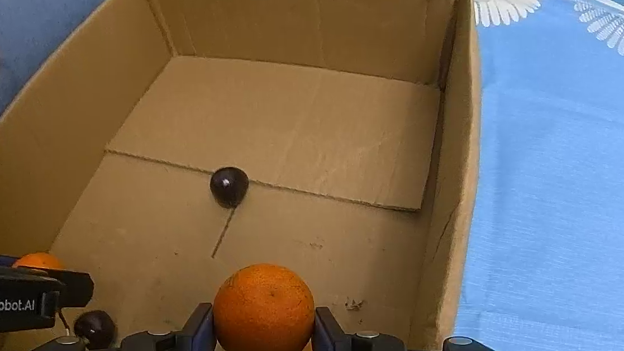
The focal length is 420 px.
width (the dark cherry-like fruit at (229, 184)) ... 2.5 centimetres
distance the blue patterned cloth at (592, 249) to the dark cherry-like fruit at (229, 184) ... 27.4 centimetres
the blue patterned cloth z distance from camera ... 24.0 centimetres
